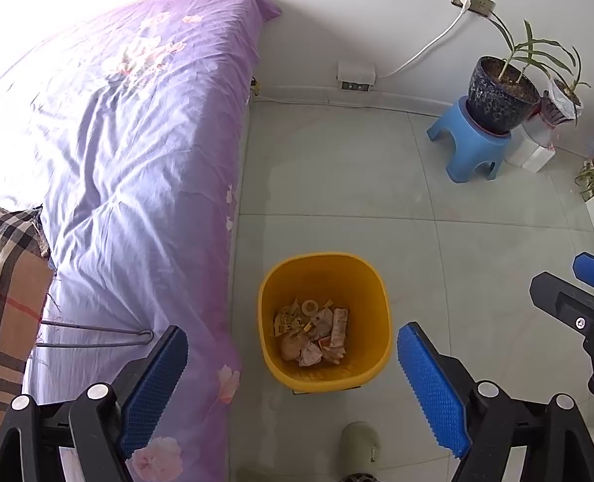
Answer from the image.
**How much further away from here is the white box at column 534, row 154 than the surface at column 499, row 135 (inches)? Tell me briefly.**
About 5.7 inches.

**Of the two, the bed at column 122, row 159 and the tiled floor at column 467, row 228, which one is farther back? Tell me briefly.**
My answer is the tiled floor.

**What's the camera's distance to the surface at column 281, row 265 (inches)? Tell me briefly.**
Somewhere near 19.4 inches.

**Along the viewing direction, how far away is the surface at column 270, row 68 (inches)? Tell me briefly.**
Roughly 39.6 inches from the viewpoint.

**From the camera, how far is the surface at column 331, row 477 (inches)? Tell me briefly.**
It's about 25.4 inches away.

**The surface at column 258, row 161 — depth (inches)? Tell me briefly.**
Maybe 40.6 inches.

